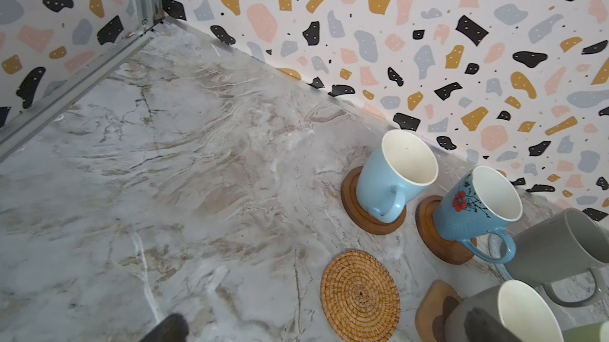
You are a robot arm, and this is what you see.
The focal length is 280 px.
Q1. From the wrist camera, does the blue mug @ column 482, row 205 show up left or right of the gripper? Reply in plain English.
A1. Right, judging by the image.

Q2. Tell me how much farther the gripper must advance to line up with the blue mug @ column 482, row 205. Reply in plain English.
A2. 240 mm or so.

Q3. Say whether the rattan coaster @ column 358, row 289 is less than 200 mm from the pincer tips.
A3. Nope

Q4. For alignment with the wooden disc @ column 361, row 217, what lateral step should the arm take? Reply in plain English.
A4. For the wooden disc @ column 361, row 217: 53 mm to the right.

